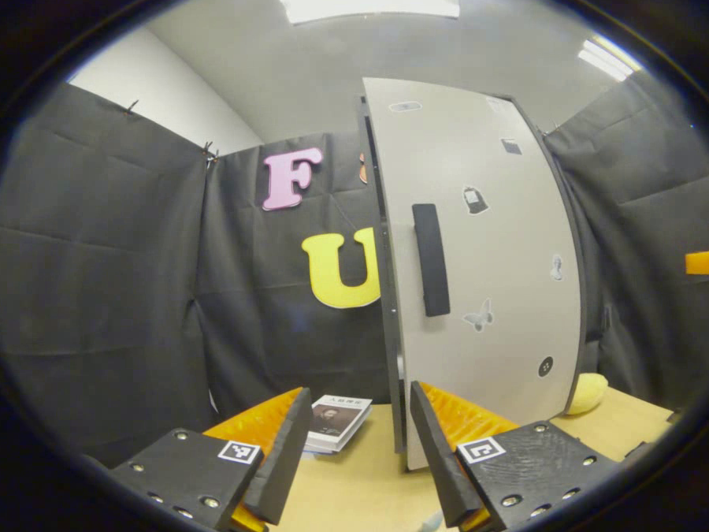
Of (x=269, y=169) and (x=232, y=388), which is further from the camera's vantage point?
(x=269, y=169)

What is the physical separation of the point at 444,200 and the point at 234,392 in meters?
1.317

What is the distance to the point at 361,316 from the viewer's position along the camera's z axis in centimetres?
101.9

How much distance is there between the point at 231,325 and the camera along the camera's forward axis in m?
1.062

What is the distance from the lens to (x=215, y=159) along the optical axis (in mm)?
1238

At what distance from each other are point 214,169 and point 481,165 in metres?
1.372

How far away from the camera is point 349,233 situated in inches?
43.08

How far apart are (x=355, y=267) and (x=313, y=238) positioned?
24.0cm

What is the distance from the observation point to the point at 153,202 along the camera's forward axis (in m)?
0.839

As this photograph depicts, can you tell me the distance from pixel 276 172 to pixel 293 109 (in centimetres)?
191.1

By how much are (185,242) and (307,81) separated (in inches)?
86.73

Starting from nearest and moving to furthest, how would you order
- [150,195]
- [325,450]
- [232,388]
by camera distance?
[325,450] < [150,195] < [232,388]

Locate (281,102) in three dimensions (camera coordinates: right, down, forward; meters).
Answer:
(-0.827, -2.083, 2.186)

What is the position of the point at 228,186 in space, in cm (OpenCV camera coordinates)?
(-68.3, -48.9, 118.3)

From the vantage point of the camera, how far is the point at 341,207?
1.131 metres

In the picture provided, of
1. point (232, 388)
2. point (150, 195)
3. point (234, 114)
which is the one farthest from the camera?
point (234, 114)

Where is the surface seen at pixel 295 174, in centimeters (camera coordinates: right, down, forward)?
(-30.7, -53.3, 119.3)

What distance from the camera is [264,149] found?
4.098 feet

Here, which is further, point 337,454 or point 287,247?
point 287,247

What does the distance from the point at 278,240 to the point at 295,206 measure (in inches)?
8.32

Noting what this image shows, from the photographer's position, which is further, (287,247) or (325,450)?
(287,247)

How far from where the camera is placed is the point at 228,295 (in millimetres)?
1078

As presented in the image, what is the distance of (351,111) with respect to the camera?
96.09 inches
